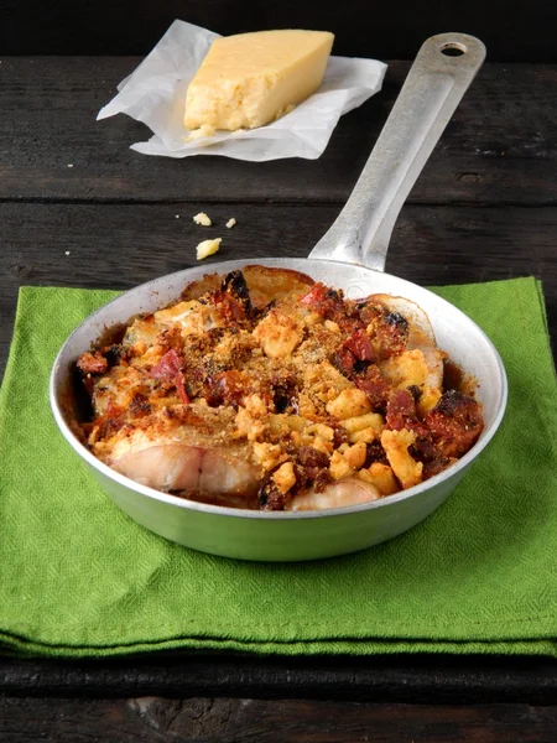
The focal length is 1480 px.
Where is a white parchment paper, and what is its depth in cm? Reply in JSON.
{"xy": [253, 145], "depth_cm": 94.4}
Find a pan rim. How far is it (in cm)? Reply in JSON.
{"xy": [271, 514], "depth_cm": 57.2}
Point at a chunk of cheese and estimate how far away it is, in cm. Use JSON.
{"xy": [256, 78], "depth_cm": 93.5}
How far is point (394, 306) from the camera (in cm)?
70.4
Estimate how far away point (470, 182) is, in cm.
93.5
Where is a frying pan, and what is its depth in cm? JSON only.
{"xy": [358, 279], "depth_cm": 71.9}
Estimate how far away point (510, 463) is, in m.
0.688
